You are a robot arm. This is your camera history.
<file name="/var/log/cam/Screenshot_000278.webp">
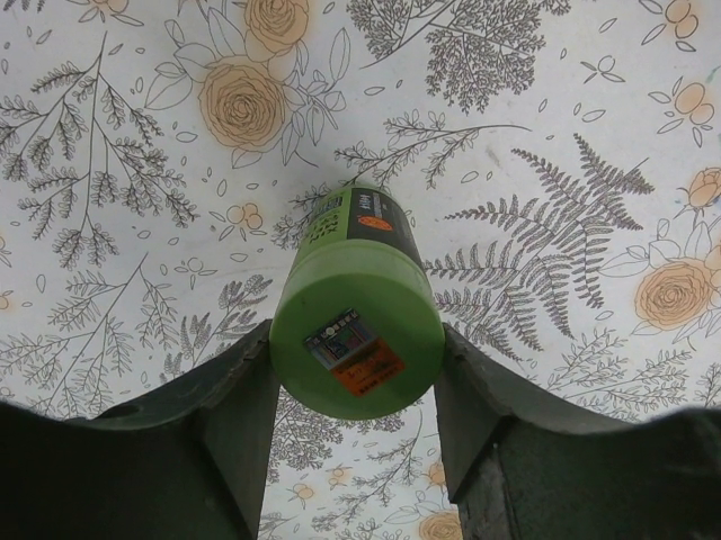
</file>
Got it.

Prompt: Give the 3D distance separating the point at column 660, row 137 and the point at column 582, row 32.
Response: 6.1 centimeters

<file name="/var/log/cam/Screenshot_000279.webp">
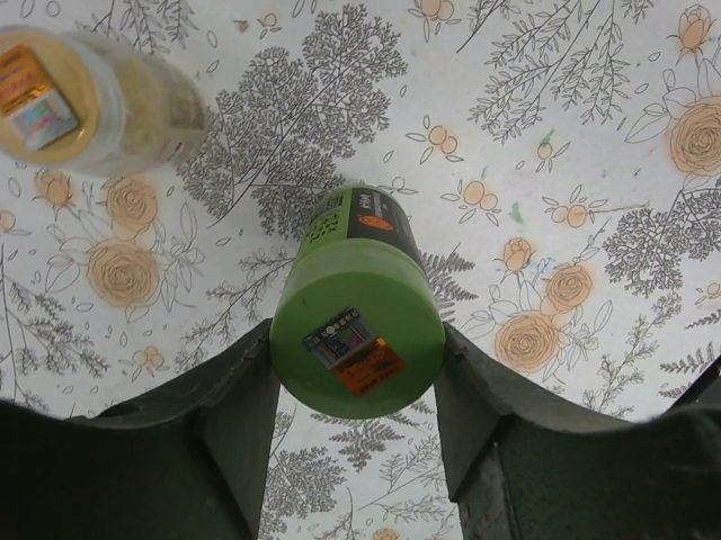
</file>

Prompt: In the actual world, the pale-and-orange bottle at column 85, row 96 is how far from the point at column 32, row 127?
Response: 1.9 centimeters

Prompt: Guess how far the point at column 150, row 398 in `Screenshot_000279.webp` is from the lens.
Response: 8.1 centimeters

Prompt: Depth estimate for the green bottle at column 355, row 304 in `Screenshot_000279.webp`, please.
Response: 11.9 centimeters

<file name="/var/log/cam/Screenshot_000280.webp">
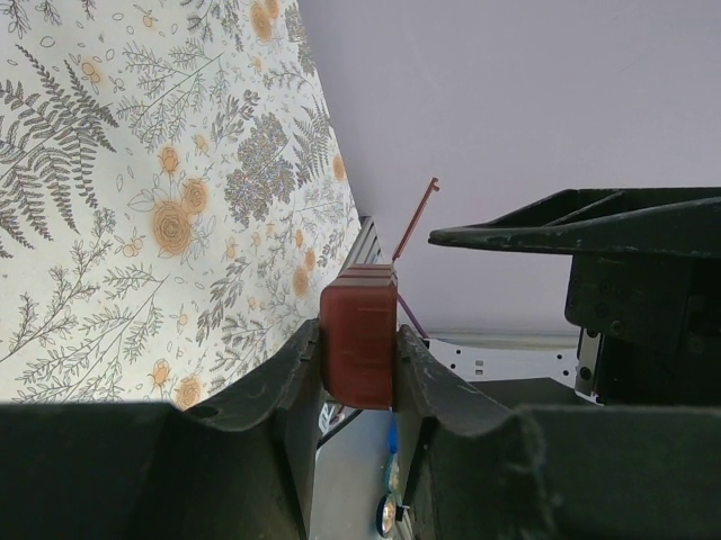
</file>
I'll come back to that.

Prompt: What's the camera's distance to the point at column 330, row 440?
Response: 62.6 centimeters

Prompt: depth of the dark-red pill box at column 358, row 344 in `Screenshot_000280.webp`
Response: 12.9 centimeters

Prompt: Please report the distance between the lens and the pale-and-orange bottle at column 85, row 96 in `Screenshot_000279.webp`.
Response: 12.9 centimeters

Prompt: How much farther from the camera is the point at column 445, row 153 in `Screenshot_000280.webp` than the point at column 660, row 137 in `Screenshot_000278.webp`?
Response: 50.2 centimeters

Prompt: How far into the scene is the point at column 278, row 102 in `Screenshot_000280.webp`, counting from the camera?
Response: 52.4 centimeters

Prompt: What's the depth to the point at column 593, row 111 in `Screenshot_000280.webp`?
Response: 60.6 centimeters

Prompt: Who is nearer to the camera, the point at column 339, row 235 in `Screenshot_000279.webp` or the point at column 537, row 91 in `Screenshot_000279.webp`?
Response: The point at column 339, row 235 in `Screenshot_000279.webp`

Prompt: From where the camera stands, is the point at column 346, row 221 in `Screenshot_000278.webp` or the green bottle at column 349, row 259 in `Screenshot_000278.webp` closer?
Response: The green bottle at column 349, row 259 in `Screenshot_000278.webp`

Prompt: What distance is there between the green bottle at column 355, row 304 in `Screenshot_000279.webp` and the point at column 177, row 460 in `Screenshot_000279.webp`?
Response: 6.4 centimeters

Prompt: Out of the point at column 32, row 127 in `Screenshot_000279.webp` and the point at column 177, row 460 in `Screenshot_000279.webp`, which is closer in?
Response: The point at column 177, row 460 in `Screenshot_000279.webp`

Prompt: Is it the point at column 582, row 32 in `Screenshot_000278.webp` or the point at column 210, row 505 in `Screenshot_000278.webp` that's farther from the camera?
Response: The point at column 582, row 32 in `Screenshot_000278.webp`

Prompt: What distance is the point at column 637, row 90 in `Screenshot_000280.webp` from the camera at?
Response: 57.5 centimeters

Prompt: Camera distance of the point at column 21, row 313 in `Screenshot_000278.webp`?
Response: 24.6 centimeters

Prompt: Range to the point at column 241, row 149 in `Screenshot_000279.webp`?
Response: 22.6 centimeters

